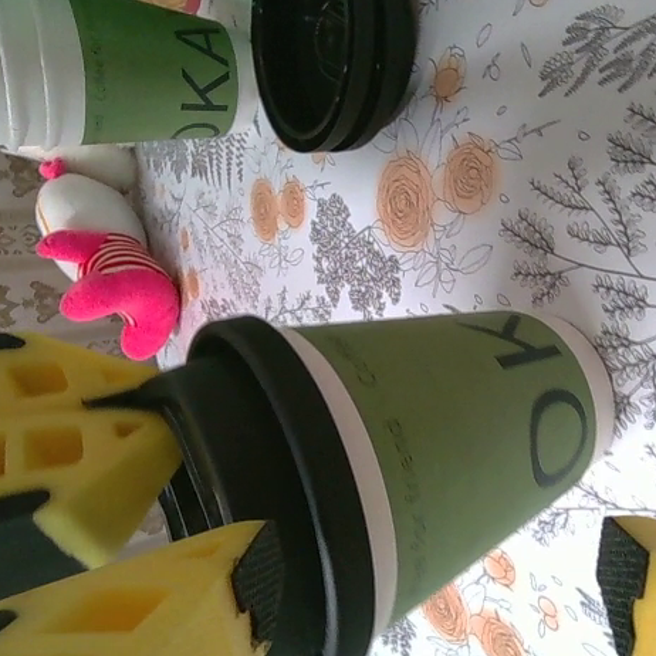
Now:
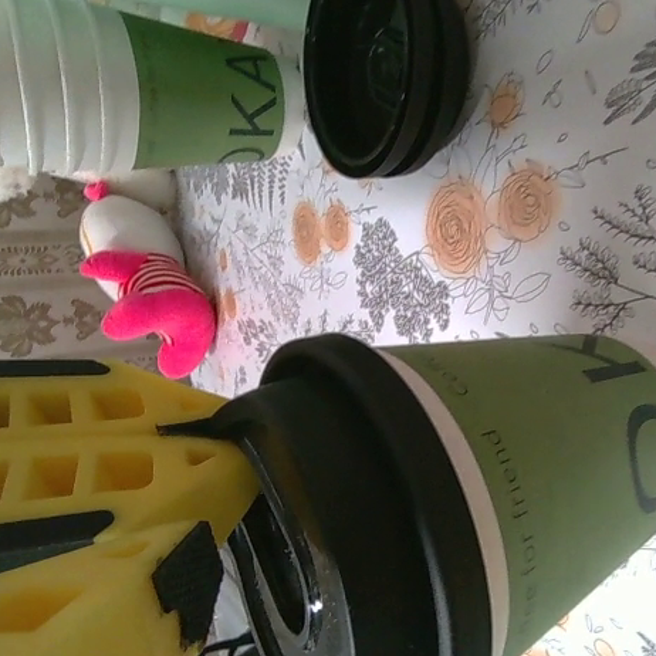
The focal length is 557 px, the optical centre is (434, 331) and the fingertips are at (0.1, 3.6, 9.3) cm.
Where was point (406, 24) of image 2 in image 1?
out of view
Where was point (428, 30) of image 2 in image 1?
[367, 2]
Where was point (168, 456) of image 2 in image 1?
[96, 430]
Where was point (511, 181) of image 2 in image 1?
[455, 154]
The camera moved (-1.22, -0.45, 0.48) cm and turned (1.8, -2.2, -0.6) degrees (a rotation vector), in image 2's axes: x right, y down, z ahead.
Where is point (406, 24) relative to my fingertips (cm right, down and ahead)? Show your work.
Match in image 1: out of view, so can't triangulate
Depth ≈ 19.0 cm
Right of the camera = (x - centre x) · depth / focal length = (406 - 434) · 19.0 / 557 = -1.0 cm
Down from the camera = (y - centre y) · depth / focal length = (24 - 331) · 19.0 / 557 = -10.5 cm
From the fingertips = (right, down, depth) - fingertips = (-1.0, -10.5, 19.0) - (0.1, 3.6, 9.3) = (-1.1, -14.1, 9.7) cm
Between the fingers? no
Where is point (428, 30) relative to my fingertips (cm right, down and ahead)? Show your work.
Match in image 1: (367, 2)
Lens distortion: small
Corrected for the turn = (367, 2) rotated by (-1.8, 2.2, 0.6) degrees = (393, 26)
Parallax in x = 393 - 428 = -35 px
Pixels from centre = 393 - 434 = -41 px
Depth = (focal length · move right - pixels from centre · move ahead) / parallax = (557 · (-1.22) - (-41) · 0.48) / (-35) = (-679.54 - (-19.68)) / (-35) = -659.86 / (-35) = 18.9 cm
Right of the camera = (x - centre x) · depth / focal length = (428 - 434) · 18.9 / 557 = -0.2 cm
Down from the camera = (y - centre y) · depth / focal length = (30 - 331) · 18.9 / 557 = -10.2 cm
From the fingertips = (right, down, depth) - fingertips = (-0.2, -10.2, 18.9) - (0.1, 3.6, 9.3) = (-0.3, -13.8, 9.6) cm
Between the fingers? no
